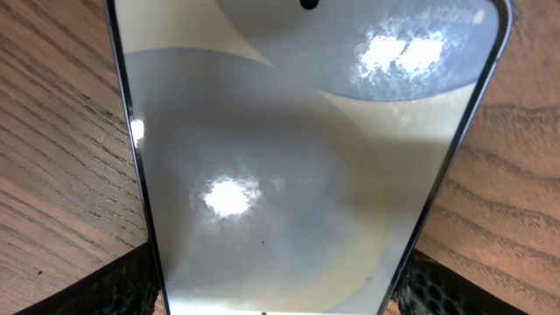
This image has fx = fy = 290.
<question>Say how far the point at (108,56) is from the point at (443,179). Use inches.</question>
<answer>4 inches</answer>
<question>How far is the point at (158,100) to the point at (259,173), in inches?</question>
<answer>1 inch</answer>
<question>Camera distance of the point at (264,246), in inches?</question>
<answer>3 inches</answer>
<question>what depth is the point at (259,173) at
Use inches.</question>
<answer>3 inches</answer>
<question>How far is the point at (417,295) from the point at (109,17), in inches?</question>
<answer>4 inches</answer>
<question>Could you estimate how far the point at (417,295) is from the camera, in inches?</question>
<answer>3 inches</answer>
